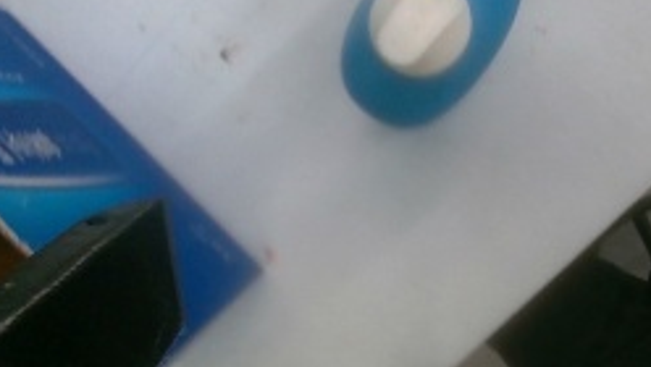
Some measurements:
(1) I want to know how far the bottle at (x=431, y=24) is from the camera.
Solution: Roughly 173 millimeters.
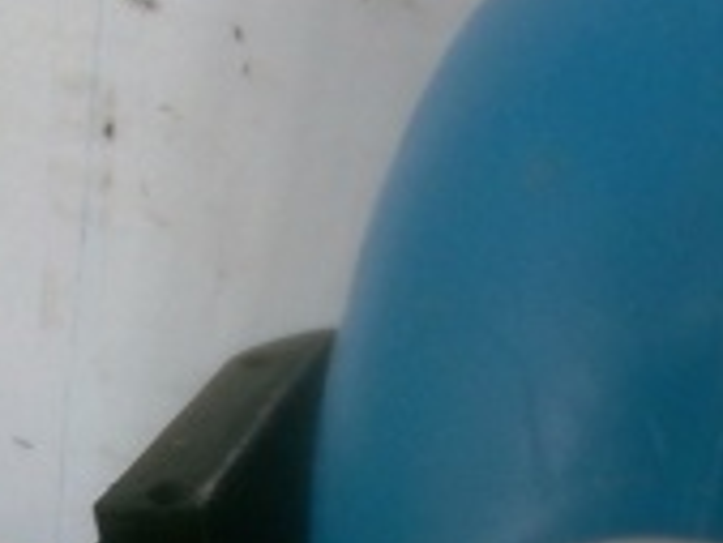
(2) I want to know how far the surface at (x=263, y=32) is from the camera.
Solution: Roughly 224 millimeters.
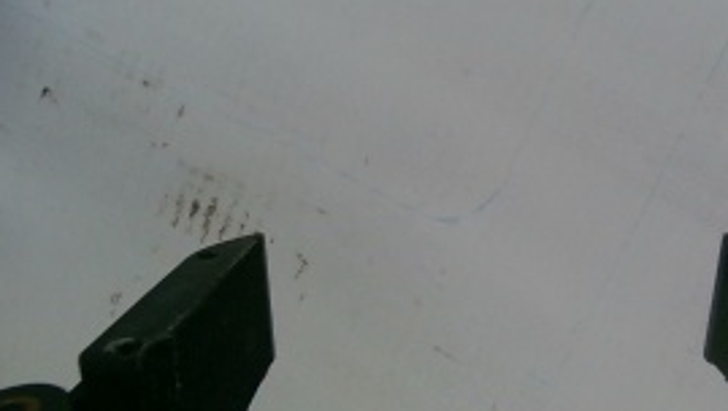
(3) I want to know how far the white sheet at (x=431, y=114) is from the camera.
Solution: Roughly 326 millimeters.
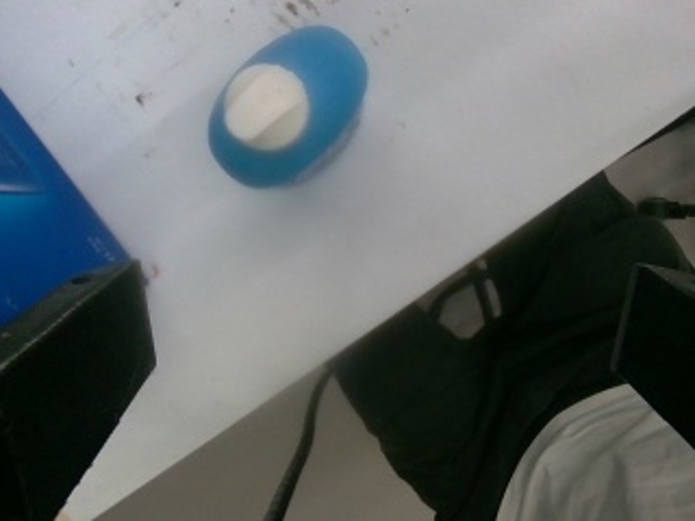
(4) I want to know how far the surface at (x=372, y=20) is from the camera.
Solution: Roughly 351 millimeters.
